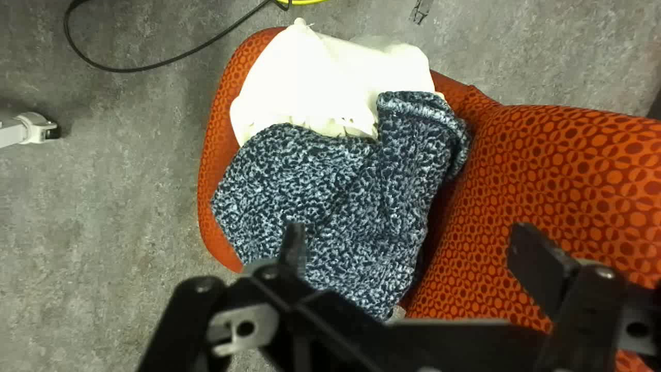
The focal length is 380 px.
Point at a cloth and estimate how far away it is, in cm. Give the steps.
Pixel: (349, 185)
Endpoints: (250, 139), (426, 218)
Size in pixels = sqrt((426 - 250)**2 + (218 - 139)**2) = 193 px
True size ~ 31.3 cm
Depth = focal length * true size / size in pixels = 380 * 31.3 / 193 = 61.6 cm
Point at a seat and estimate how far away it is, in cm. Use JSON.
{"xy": [561, 173], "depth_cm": 41.7}
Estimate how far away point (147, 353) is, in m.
0.084
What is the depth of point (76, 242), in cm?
131.2
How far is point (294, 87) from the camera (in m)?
0.614
